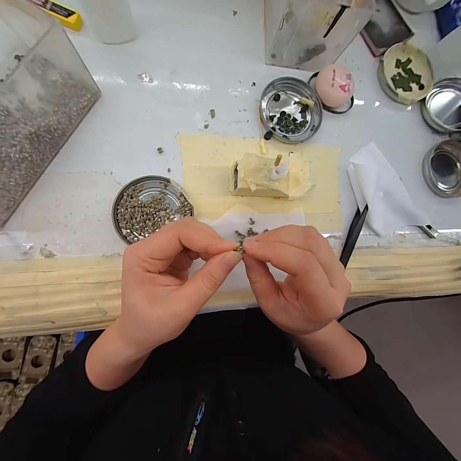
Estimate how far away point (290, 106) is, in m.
0.239
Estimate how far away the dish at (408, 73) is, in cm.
27.4
